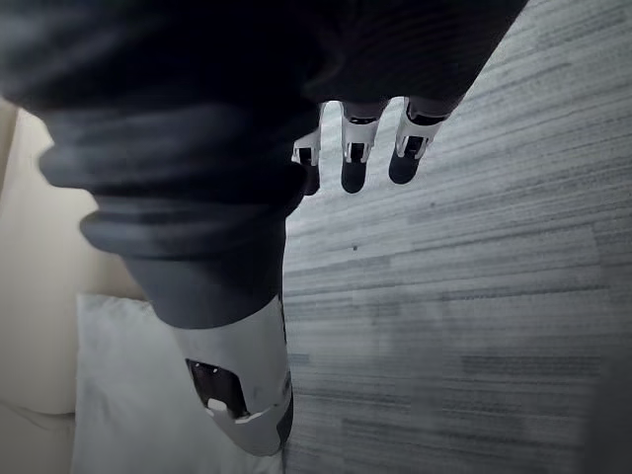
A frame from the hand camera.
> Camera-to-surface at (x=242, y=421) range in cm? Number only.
7.5
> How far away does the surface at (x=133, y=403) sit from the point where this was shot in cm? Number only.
52.3
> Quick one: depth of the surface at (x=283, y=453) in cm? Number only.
64.8
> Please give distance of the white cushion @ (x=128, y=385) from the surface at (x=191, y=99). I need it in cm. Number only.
63.3
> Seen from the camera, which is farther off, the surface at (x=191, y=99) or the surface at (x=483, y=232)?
surface at (x=483, y=232)
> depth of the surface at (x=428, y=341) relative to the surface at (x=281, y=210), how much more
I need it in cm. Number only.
47.4
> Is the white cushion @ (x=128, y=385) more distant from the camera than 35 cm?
yep
